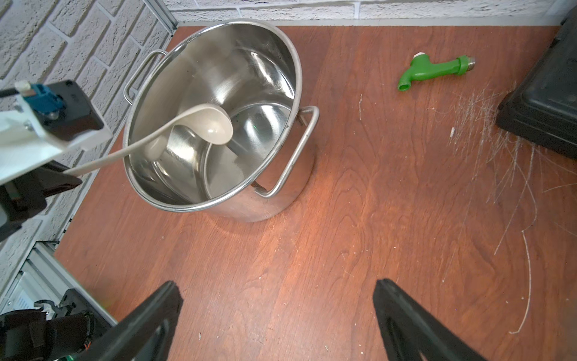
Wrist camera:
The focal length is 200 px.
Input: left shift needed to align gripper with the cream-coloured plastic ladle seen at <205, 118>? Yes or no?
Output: yes
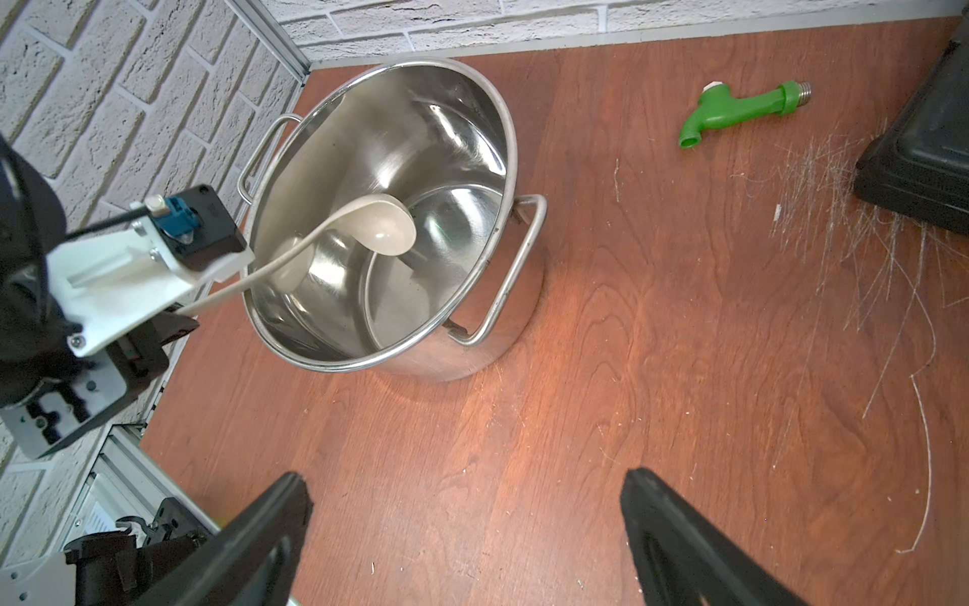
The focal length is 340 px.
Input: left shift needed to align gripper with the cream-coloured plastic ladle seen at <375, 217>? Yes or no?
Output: yes
